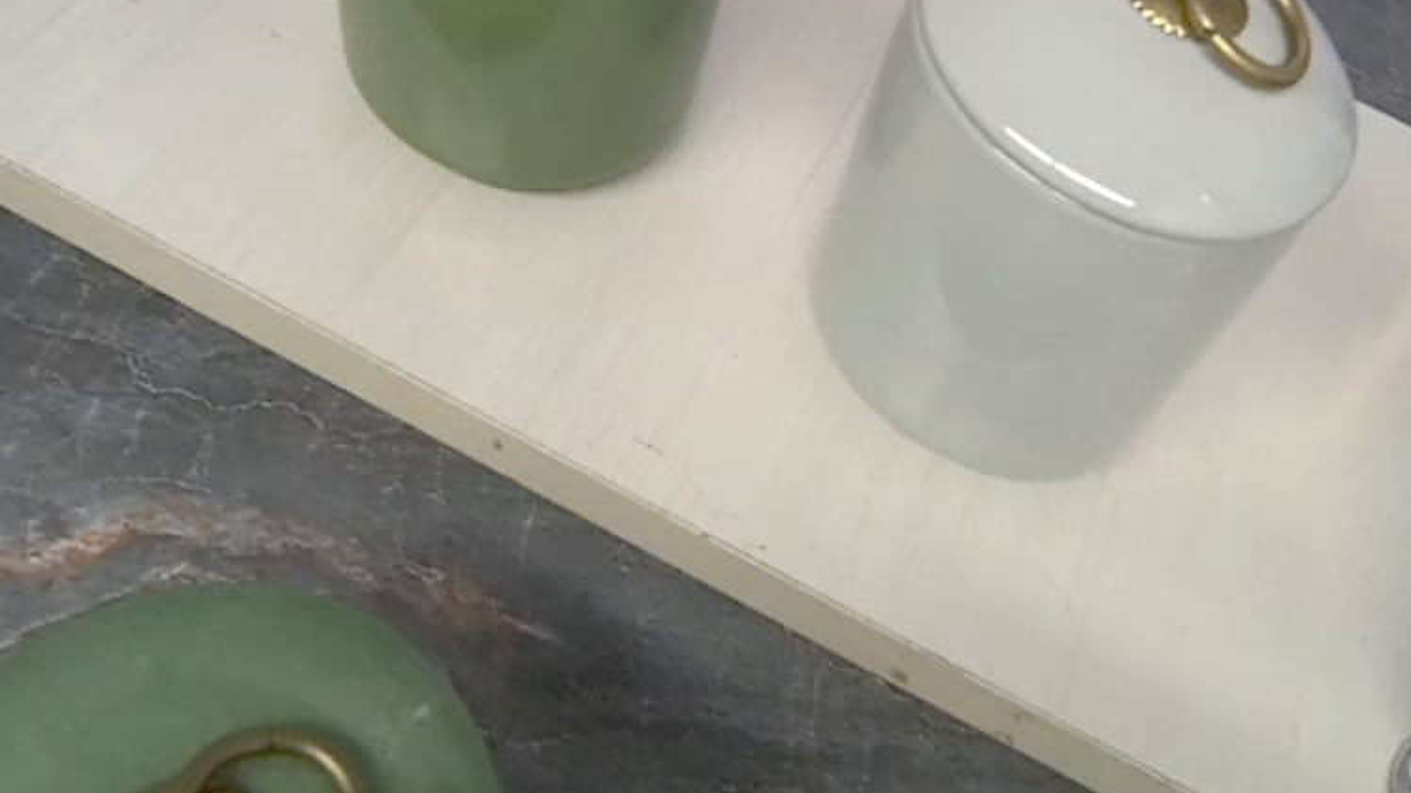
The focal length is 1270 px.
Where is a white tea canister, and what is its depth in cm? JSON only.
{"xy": [1114, 121], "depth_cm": 18.8}
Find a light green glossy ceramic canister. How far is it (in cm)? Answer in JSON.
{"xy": [234, 718], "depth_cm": 16.4}
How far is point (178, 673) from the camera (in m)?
0.167
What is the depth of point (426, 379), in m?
0.231
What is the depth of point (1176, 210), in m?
0.186
